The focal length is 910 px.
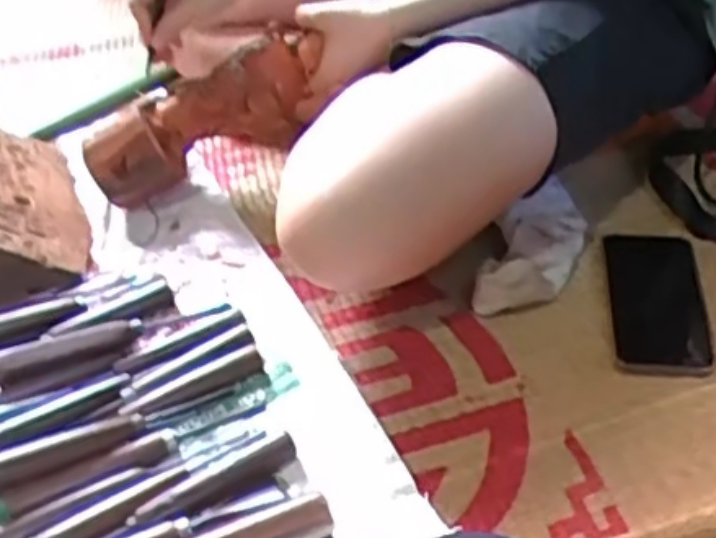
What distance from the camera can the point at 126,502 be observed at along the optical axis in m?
0.614

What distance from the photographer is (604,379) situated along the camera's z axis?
26.40 inches

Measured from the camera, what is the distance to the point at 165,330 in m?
0.726

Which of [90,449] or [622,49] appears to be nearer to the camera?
[90,449]

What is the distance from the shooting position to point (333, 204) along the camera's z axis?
2.035 ft

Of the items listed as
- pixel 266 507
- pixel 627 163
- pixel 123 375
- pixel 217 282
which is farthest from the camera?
pixel 627 163

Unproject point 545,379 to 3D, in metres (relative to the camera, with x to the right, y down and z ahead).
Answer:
(0.141, 0.083, 0.672)

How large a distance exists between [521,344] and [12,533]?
37.7 centimetres

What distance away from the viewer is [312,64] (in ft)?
2.687

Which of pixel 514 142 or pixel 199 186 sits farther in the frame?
pixel 199 186

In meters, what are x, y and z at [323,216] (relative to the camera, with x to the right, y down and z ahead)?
(-0.023, -0.036, 0.622)

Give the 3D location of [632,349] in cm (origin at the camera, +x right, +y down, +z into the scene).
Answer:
(24.3, 7.2, 78.9)

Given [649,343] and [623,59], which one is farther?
[649,343]

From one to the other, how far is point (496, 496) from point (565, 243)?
0.240m

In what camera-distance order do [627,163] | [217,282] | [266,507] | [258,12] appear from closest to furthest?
[266,507] → [217,282] → [627,163] → [258,12]

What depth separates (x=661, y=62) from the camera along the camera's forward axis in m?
0.737

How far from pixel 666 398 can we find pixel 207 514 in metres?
0.335

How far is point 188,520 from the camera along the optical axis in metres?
0.597

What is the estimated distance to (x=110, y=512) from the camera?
2.004 feet

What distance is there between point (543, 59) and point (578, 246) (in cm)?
17.6

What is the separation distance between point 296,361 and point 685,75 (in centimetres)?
40.4

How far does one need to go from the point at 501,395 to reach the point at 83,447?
0.976 feet

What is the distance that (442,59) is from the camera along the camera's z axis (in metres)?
0.677
